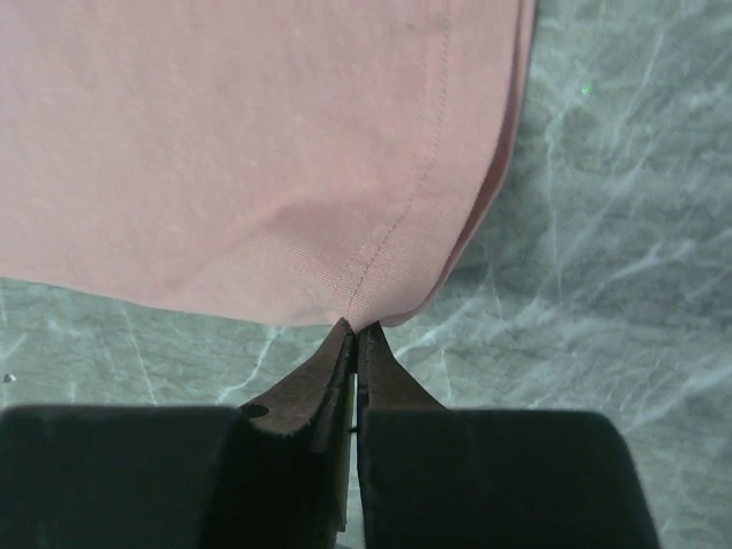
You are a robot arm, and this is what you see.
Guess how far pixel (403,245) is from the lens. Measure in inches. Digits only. 5.9
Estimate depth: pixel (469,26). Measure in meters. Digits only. 0.130
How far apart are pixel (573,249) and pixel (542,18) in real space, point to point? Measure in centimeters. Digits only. 7.4
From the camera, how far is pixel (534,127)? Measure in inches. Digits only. 5.6
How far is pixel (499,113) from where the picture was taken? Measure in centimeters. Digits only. 13.8
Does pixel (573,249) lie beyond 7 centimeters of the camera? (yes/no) Yes
